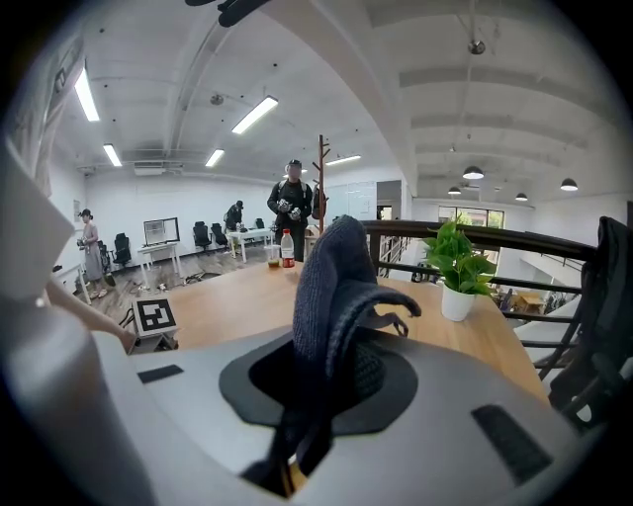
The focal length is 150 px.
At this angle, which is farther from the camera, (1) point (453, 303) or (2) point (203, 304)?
(2) point (203, 304)

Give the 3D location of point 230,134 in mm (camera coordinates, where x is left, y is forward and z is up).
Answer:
(2463, 3176, 3259)

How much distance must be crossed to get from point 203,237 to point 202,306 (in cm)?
529.2

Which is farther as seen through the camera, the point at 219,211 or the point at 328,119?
the point at 219,211

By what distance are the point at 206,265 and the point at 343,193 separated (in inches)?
202.27

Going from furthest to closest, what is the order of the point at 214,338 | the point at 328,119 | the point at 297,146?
the point at 297,146 → the point at 328,119 → the point at 214,338

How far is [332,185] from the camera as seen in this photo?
5660mm

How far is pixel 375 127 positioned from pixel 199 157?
18.350 ft

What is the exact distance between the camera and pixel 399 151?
2.316m

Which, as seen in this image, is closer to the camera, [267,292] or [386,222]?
[267,292]

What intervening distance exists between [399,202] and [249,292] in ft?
18.232

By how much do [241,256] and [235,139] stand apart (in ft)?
11.570

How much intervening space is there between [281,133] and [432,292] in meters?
4.970

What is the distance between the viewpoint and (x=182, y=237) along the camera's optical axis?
3979mm

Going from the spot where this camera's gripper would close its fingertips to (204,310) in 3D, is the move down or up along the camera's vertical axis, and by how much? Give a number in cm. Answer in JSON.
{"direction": "down", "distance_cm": 13.7}

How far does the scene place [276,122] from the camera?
3.054 m

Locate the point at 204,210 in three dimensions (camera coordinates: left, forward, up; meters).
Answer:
(4.074, 4.435, 1.483)

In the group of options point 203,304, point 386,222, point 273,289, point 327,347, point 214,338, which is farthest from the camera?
point 386,222

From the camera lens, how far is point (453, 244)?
0.327m

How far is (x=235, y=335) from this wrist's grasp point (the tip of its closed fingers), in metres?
0.328

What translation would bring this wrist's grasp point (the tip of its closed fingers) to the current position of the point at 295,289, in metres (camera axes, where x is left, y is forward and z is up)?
(0.089, 0.473, -0.095)

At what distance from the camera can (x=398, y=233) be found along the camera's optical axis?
0.696 meters

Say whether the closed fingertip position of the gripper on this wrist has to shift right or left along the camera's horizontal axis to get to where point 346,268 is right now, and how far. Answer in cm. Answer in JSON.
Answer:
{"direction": "right", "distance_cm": 2.5}

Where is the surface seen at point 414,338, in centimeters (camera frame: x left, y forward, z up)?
(-22.6, 29.1, -20.6)

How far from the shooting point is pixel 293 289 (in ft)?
1.899

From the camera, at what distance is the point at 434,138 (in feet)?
9.879

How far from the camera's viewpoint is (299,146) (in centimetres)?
439.5
